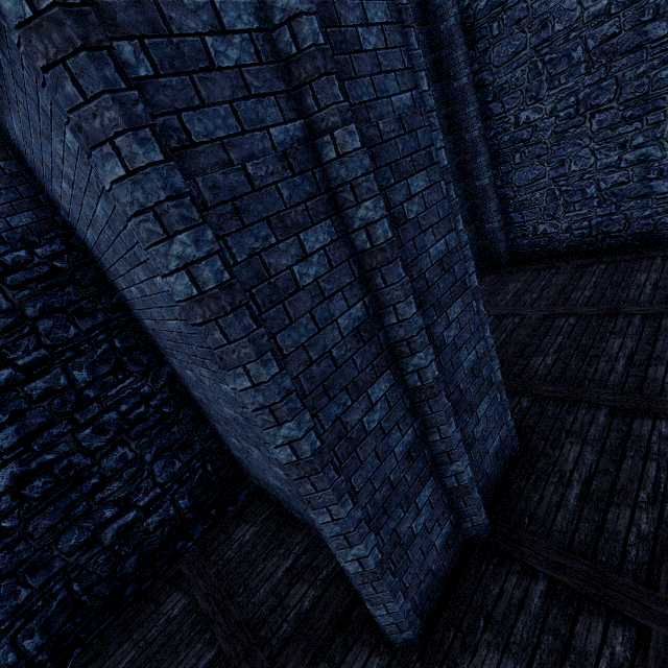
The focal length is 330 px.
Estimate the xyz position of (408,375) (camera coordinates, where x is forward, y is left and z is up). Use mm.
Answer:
(3387, -757, -418)

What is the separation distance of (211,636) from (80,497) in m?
3.01

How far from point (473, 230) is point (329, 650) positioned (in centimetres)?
1213

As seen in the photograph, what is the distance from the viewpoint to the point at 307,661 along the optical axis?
12.9ft

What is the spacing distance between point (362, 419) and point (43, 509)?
5.67 metres

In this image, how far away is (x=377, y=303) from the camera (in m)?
3.09

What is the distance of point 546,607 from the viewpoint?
3.55 meters

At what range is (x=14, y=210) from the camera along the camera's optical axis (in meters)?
5.34

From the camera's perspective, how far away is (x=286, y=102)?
7.99ft

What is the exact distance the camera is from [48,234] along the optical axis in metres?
5.59

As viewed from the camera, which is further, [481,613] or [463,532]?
[463,532]

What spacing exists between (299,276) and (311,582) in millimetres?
4582

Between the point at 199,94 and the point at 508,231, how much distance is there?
12.2 metres

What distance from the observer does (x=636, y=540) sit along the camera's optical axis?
375 cm

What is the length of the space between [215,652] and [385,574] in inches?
118

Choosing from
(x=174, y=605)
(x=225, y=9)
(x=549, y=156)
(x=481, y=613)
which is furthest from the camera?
(x=549, y=156)

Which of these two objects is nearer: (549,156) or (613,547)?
(613,547)

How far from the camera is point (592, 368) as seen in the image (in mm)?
6191

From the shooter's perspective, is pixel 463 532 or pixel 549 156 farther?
pixel 549 156

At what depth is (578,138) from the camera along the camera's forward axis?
927 centimetres

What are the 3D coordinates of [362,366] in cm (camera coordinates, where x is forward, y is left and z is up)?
(302, -26, -30)

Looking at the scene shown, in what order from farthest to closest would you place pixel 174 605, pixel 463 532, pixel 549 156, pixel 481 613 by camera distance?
pixel 549 156 → pixel 174 605 → pixel 463 532 → pixel 481 613

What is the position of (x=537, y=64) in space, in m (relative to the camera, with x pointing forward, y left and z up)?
(9.04, -5.49, 7.30)
